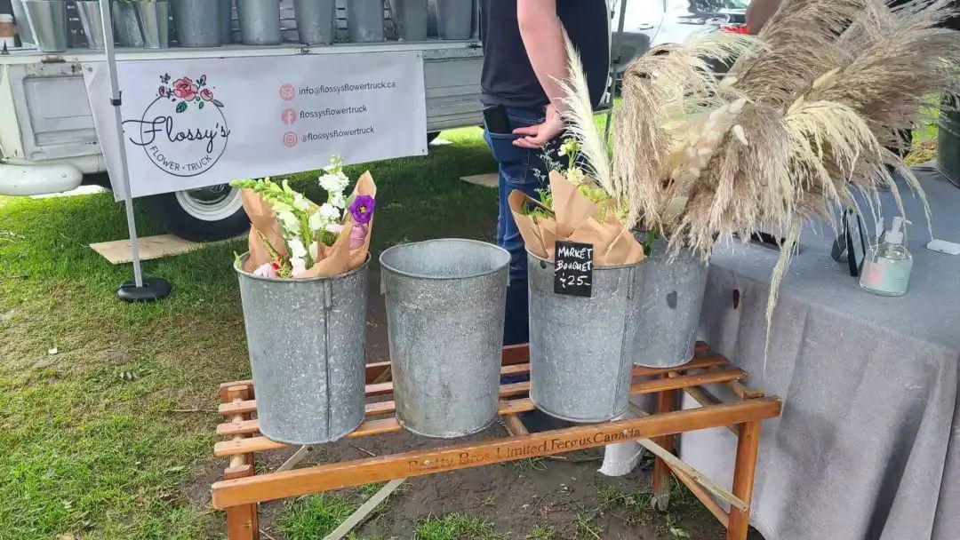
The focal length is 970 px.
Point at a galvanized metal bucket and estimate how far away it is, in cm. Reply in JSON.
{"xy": [445, 333], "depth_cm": 204.2}
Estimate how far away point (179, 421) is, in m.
3.703
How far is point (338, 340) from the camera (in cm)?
202.7
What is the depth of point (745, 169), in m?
1.978
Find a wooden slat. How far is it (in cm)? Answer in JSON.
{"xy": [481, 452], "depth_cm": 214.8}
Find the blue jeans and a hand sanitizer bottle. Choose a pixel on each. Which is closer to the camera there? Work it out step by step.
Blue jeans: at (507, 232), depth ≈ 319.9 cm
Hand sanitizer bottle: at (888, 264), depth ≈ 230.7 cm
Comparison: 230.7 < 319.9
Answer: hand sanitizer bottle
